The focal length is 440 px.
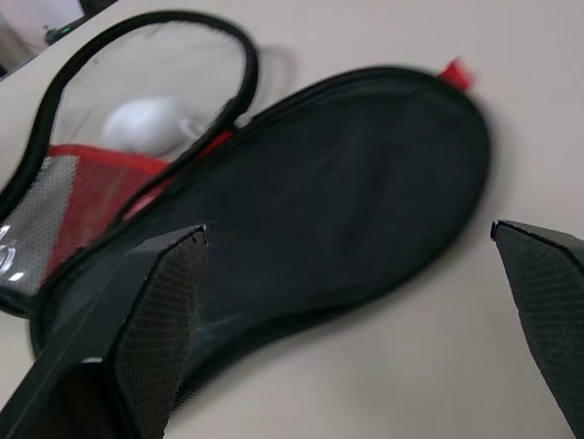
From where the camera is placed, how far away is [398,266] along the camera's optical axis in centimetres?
19.0

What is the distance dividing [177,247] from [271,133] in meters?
0.210

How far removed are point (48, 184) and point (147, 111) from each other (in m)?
0.091

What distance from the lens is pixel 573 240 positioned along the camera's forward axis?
8.0 centimetres

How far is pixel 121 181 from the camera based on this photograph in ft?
1.010

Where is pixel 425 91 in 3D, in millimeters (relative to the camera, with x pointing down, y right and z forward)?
(-76, 80, 256)

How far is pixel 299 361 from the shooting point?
0.185m

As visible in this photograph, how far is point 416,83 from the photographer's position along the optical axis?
26.2 centimetres

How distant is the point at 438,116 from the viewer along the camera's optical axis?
0.240m

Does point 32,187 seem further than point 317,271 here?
Yes

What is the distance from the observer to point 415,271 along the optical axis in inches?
7.37

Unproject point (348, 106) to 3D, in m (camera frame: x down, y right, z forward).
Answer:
(-0.071, 0.036, 0.274)

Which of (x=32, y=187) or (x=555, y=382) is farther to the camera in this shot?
(x=32, y=187)

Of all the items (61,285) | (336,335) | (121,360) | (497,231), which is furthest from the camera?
(61,285)

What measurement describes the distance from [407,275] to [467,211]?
0.043 m

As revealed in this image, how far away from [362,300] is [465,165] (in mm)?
87

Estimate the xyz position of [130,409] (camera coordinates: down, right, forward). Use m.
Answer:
(0.027, -0.023, 0.065)

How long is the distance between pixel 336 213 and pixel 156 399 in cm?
16.1

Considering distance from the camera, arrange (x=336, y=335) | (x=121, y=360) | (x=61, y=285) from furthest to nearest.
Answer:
(x=61, y=285) > (x=336, y=335) > (x=121, y=360)

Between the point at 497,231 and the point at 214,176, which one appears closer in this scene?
the point at 497,231

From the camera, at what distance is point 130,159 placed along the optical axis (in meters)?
0.317

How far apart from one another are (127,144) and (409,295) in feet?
0.828

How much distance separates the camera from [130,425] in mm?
65
